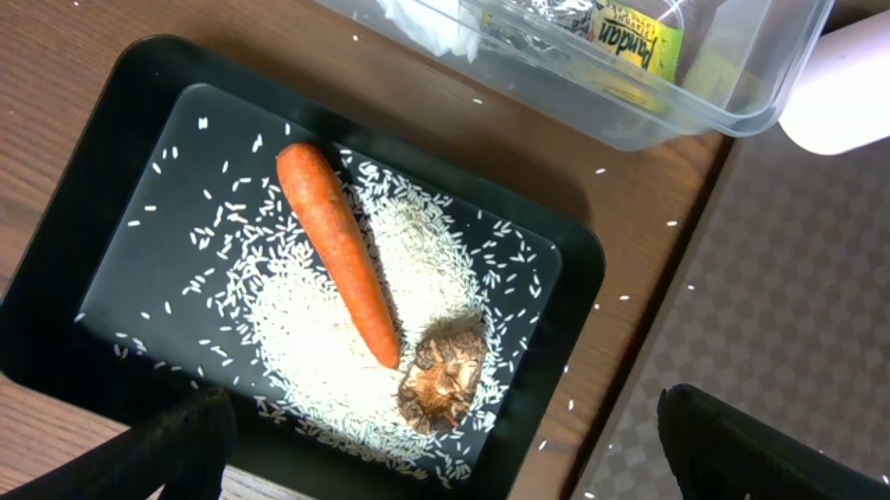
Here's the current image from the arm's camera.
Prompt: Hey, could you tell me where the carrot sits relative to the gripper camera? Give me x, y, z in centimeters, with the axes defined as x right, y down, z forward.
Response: [-7.4, -3.8, 23.8]

